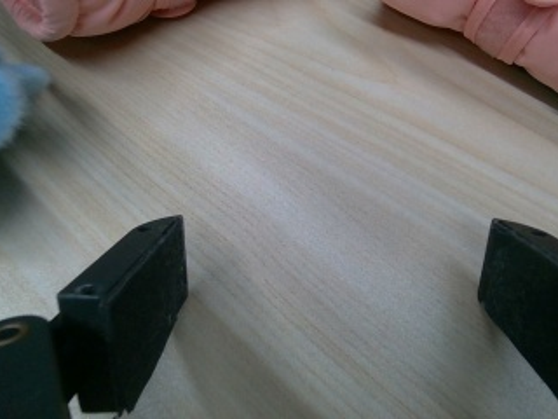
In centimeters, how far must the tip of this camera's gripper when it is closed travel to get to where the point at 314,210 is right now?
0.8

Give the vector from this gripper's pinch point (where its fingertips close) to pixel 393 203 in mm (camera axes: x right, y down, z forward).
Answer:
(21, -8, 4)

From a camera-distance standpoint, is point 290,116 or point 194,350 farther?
point 290,116

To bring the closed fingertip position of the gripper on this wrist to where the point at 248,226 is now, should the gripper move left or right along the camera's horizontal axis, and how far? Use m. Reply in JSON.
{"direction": "left", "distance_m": 0.023}

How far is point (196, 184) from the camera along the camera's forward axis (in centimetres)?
12.2

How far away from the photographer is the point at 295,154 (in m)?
0.126

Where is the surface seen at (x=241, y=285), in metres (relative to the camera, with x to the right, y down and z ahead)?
(-0.010, 0.021, 0.105)

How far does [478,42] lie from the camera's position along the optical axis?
133 mm

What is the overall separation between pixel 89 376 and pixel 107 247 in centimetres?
5.7

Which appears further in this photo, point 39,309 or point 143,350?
point 39,309

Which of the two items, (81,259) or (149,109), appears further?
(149,109)

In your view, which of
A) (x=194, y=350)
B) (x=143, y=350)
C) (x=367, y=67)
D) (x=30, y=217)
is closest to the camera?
(x=143, y=350)

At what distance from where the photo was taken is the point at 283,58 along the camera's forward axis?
0.148 meters

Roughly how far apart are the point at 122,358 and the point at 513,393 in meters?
0.088

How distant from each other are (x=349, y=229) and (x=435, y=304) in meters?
0.031

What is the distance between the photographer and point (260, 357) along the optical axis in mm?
96

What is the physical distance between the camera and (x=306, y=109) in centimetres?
13.5

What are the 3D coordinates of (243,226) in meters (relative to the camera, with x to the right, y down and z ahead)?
(-0.010, 0.005, 0.114)

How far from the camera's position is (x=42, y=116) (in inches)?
5.46

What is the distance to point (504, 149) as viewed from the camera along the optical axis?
124 mm

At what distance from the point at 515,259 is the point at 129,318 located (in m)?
0.075

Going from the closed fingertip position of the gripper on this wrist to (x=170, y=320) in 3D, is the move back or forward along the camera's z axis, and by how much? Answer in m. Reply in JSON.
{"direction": "back", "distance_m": 0.026}

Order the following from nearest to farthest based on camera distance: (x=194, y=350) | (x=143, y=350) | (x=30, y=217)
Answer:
(x=143, y=350), (x=194, y=350), (x=30, y=217)

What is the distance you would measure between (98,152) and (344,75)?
92 mm

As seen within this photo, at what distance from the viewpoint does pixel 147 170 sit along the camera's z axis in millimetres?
125

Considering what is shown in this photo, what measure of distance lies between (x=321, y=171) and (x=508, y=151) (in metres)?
0.064

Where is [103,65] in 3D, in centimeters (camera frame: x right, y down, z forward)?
(-6.8, -5.6, 15.0)
